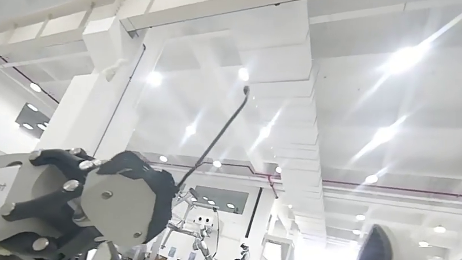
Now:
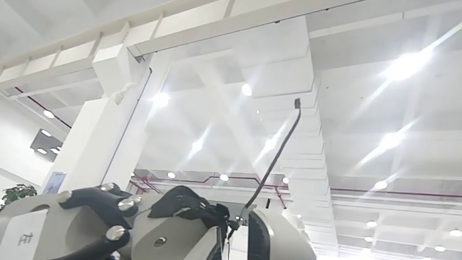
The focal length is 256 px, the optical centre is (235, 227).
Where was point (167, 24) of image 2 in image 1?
out of view
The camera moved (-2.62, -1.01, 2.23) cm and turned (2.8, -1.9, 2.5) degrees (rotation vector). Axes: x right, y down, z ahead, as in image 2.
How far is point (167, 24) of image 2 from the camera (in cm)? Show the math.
In image 1: out of view, so can't triangulate
Depth by eye ≈ 341.8 cm
